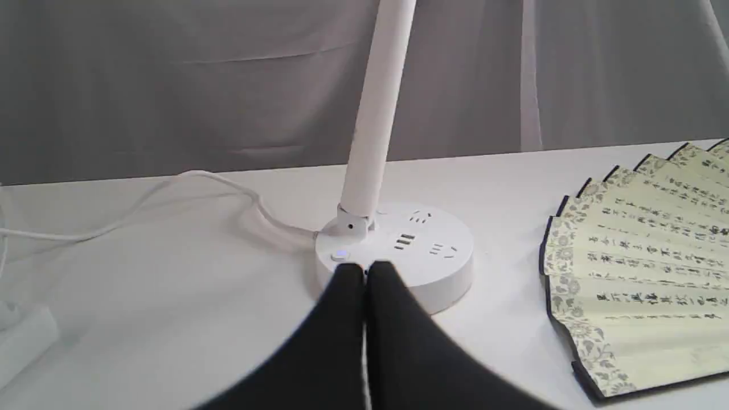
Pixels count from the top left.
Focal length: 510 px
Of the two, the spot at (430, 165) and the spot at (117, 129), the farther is the spot at (117, 129).
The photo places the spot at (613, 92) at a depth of 1.39 metres.
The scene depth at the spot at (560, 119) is 1.40 metres.
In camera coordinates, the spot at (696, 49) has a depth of 1.36 metres.
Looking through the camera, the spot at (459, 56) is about 1.35 metres away.
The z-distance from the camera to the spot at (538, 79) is 1.37 metres.
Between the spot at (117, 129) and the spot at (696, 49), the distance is 1.60 metres.
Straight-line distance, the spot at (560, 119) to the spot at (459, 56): 0.33 metres.
